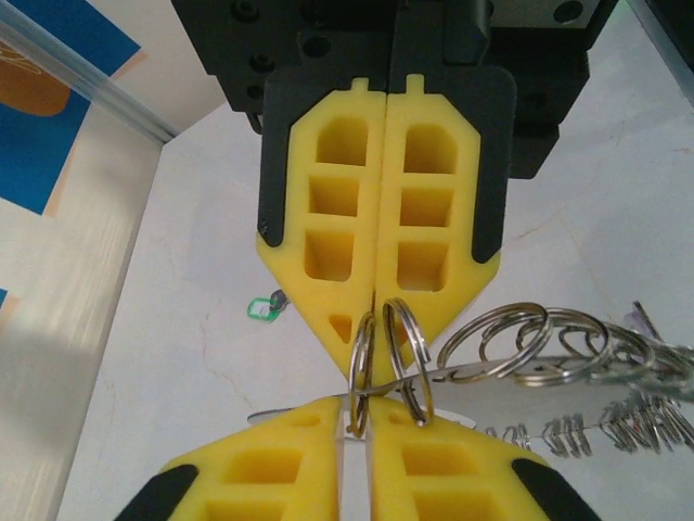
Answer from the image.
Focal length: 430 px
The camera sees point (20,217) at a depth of 60.3 cm.
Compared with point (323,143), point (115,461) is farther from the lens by 38.9 cm.
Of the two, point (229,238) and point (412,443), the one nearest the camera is point (412,443).
